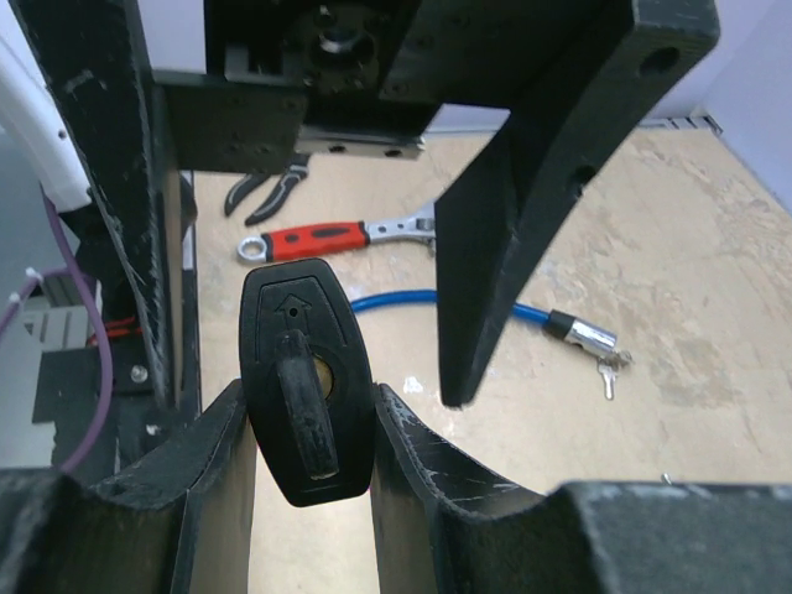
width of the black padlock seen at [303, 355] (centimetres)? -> 2.8 cm
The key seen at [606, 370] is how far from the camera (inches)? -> 19.3 in
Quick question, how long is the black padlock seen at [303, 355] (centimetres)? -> 5.6 cm
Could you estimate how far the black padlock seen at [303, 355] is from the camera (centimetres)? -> 11.5 cm
